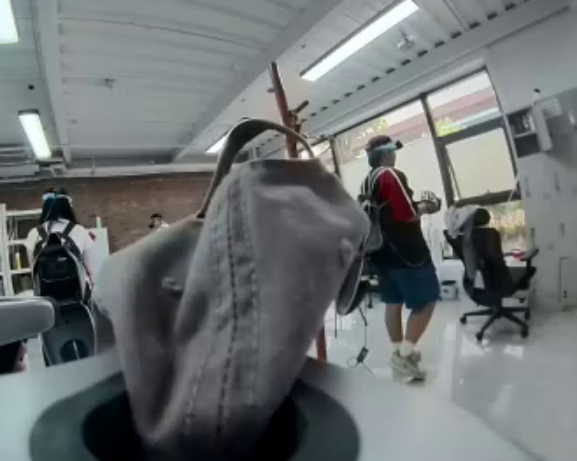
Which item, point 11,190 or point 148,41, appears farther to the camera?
point 11,190

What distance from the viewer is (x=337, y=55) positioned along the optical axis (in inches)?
82.86

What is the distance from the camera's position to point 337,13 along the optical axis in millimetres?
1775

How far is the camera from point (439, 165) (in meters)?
3.547

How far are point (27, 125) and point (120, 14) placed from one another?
1.468 metres

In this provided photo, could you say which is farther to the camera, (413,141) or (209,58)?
(413,141)

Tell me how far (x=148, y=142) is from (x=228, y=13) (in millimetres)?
2781

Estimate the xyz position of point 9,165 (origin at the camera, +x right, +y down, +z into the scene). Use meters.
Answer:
(-3.868, -0.886, 2.326)

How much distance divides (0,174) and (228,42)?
4019mm

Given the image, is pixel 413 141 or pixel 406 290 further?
pixel 413 141

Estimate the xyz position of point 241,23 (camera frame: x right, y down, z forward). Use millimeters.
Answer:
(-298, -1773, 1888)

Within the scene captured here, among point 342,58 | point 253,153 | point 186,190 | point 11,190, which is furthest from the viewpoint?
point 253,153

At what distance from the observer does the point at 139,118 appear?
2960 millimetres

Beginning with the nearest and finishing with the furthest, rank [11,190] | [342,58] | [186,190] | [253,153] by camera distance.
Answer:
[342,58], [11,190], [186,190], [253,153]

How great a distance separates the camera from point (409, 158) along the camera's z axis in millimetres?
3821

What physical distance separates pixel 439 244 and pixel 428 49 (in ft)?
8.063

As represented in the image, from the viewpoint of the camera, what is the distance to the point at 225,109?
302.8cm

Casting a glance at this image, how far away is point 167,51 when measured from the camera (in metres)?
1.934

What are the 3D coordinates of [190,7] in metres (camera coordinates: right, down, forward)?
(-0.634, -1.710, 1.530)

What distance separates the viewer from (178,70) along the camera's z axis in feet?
7.432

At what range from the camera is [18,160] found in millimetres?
2395

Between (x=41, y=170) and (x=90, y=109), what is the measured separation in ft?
5.600

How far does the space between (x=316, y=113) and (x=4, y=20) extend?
14.201 feet
